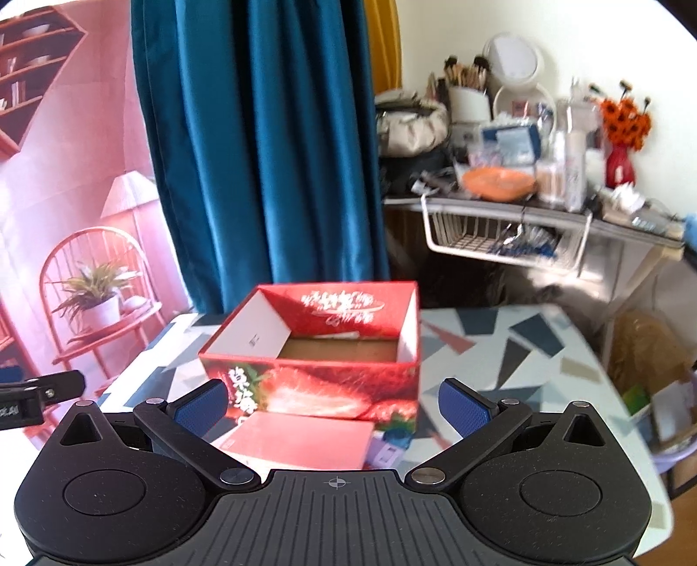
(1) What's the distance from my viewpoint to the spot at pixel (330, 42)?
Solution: ~0.476 m
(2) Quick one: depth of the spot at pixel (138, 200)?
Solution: ~0.897 m
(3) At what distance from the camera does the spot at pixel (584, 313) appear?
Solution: ~0.922 m
